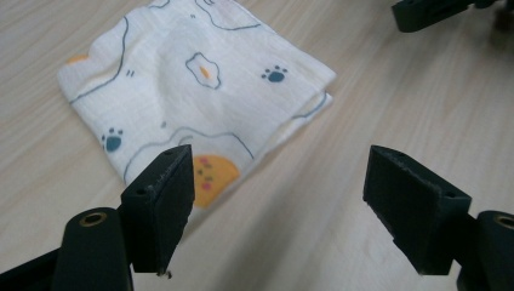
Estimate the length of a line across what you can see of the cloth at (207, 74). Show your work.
Real size ≈ 15.4 cm
Endpoints: (110, 163), (263, 23)
Size in pixels = sqrt((263 - 110)^2 + (163 - 23)^2) = 207 px
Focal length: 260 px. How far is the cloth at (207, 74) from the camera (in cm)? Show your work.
Distance from the camera = focal length * real size / size in pixels = 260 * 15.4 / 207 = 19.3 cm
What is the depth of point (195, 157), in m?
0.160
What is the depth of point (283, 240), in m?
0.151
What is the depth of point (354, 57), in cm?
21.6
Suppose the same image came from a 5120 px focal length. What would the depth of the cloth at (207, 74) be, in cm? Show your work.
Distance from the camera = focal length * real size / size in pixels = 5120 * 15.4 / 207 = 380.9 cm
